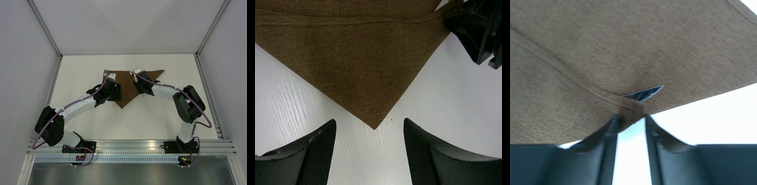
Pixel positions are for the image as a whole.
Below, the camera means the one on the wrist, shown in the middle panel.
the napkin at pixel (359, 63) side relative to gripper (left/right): left
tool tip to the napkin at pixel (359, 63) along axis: 4in
